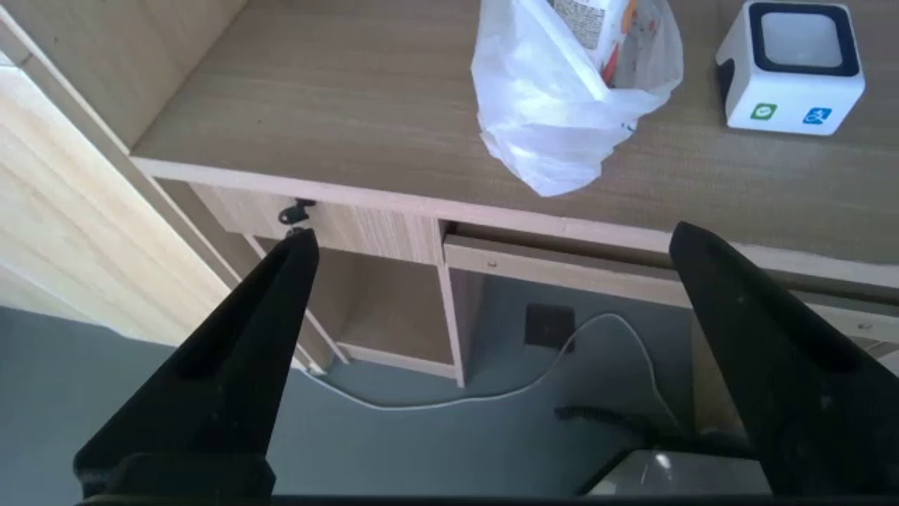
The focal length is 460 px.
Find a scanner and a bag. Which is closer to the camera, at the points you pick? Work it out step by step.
Scanner: pixel (794, 63), depth: about 40.0 cm
Bag: pixel (562, 99), depth: about 31.9 cm
Comparison: 31.9 < 40.0
Closer to the camera: bag
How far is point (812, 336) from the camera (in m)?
0.09
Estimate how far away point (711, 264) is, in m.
0.11
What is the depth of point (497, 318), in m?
1.11
